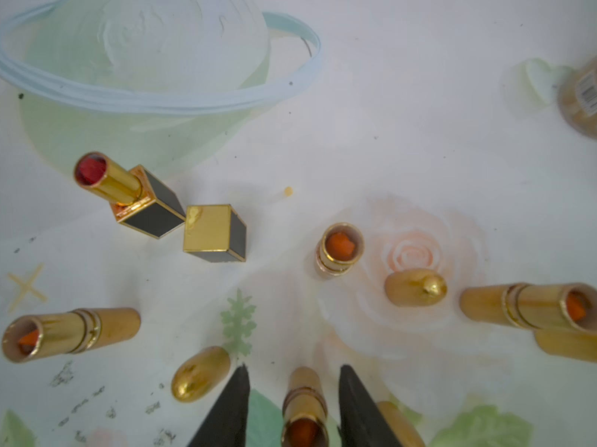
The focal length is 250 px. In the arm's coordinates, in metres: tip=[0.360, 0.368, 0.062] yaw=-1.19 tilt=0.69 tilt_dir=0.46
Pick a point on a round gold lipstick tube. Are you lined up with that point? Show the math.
Round gold lipstick tube: at (303, 402)
Where the gripper would land if lowered vertically: (300, 348)
Offset right in the image ≈ 0.004 m
Offset up in the image ≈ -0.010 m
Image right, in the arm's axes = (cos(yaw), sin(yaw)) = (cos(-1.19), sin(-1.19)) = (0.372, -0.928)
Image up, in the arm's axes = (-sin(yaw), cos(yaw)) = (0.928, 0.372)
Move = offset right * image right + offset up * image up = 0.004 * (0.372, -0.928) + (-0.010) * (0.928, 0.372) = (-0.008, -0.007) m
Target = tip + move = (0.360, 0.368) + (-0.008, -0.007) = (0.352, 0.361) m
Length of the move = sqrt((-0.008)^2 + (-0.007)^2) = 0.011 m
Lined up (within 0.02 m)? 0.011 < 0.02, so yes
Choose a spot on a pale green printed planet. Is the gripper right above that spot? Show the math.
Pale green printed planet: at (146, 77)
Where the gripper would land if lowered vertically: (300, 348)
Offset right in the image ≈ -0.118 m
Offset up in the image ≈ 0.179 m
Image right, in the arm's axes = (cos(yaw), sin(yaw)) = (cos(-1.19), sin(-1.19)) = (0.372, -0.928)
Image up, in the arm's axes = (-sin(yaw), cos(yaw)) = (0.928, 0.372)
Move = offset right * image right + offset up * image up = -0.118 * (0.372, -0.928) + 0.179 * (0.928, 0.372) = (0.122, 0.176) m
Target = tip + move = (0.360, 0.368) + (0.122, 0.176) = (0.482, 0.544) m
Length of the move = sqrt(0.122^2 + 0.176^2) = 0.214 m
Lined up (within 0.02 m)? 0.214 >= 0.02, so no
